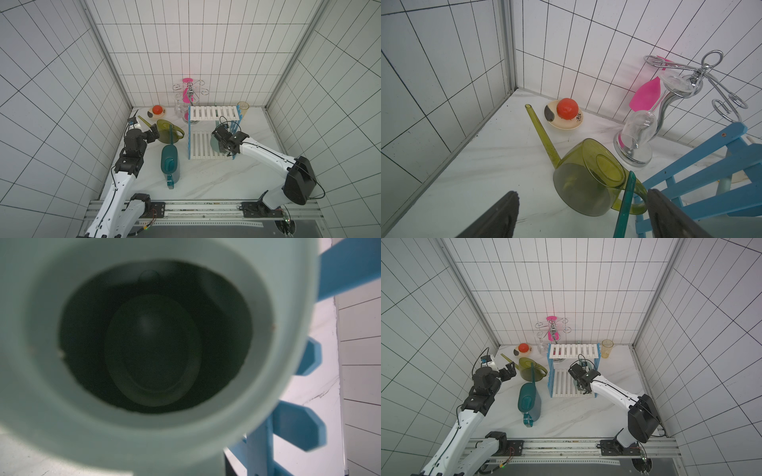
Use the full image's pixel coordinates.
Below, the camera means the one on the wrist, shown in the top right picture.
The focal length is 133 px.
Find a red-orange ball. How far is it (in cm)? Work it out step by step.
Position in the image: (567, 108)
Opposite edges: (557, 105), (578, 112)
Span in the image = sqrt((578 - 557)**2 + (112 - 105)**2) = 22 px
True span ~ 8.5 cm
Depth = focal length * true span / span in the image = 133 * 8.5 / 22 = 51.4 cm
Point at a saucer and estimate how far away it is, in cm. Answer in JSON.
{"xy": [562, 123], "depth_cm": 49.9}
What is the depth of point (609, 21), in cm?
40.9
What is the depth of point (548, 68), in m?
0.528
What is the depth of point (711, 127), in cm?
57.7
